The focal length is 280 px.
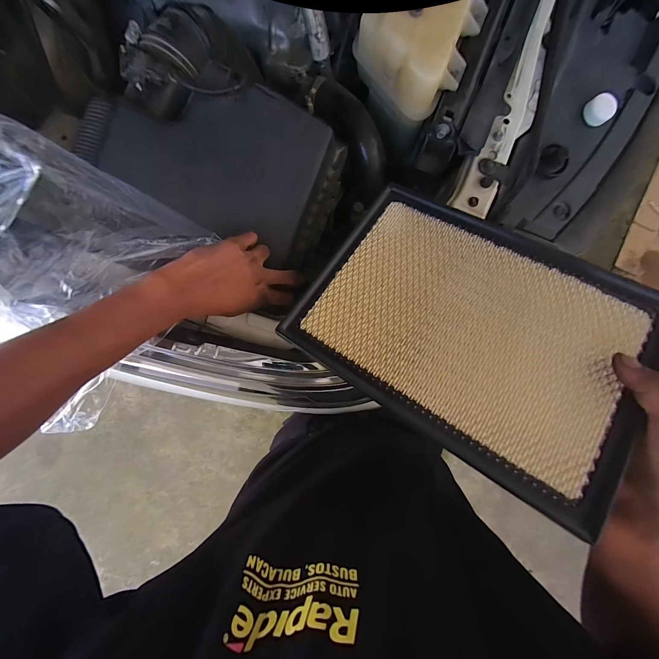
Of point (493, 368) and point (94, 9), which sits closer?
point (493, 368)

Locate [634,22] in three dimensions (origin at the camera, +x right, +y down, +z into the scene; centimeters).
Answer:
(51.1, -51.3, 47.0)

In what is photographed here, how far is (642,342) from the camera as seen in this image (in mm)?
259

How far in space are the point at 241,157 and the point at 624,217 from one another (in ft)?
6.935

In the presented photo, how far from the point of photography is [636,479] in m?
0.246

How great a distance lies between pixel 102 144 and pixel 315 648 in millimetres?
524

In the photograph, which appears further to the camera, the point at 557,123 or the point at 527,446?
the point at 557,123

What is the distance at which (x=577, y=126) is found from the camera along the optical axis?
451mm

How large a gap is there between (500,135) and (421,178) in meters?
0.127

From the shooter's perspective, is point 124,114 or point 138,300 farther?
point 124,114

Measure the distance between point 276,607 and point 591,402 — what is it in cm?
30.6

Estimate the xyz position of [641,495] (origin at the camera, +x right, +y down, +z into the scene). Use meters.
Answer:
(0.273, 0.145, 0.246)

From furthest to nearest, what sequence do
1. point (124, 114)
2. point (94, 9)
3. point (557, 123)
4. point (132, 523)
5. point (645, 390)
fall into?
point (132, 523) > point (94, 9) > point (557, 123) > point (124, 114) > point (645, 390)

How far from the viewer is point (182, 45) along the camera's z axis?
0.367 m

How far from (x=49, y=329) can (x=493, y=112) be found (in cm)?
61.6

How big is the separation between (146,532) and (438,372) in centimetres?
176.0

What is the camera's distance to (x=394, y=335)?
0.968 ft

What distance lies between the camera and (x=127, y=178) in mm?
351

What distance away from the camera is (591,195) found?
1.445 ft

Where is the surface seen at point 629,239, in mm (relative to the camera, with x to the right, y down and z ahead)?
(1596, -481, 1495)

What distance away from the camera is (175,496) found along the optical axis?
140.7cm

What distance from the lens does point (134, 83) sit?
1.131ft

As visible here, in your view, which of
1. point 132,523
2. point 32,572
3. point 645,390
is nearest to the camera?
point 32,572
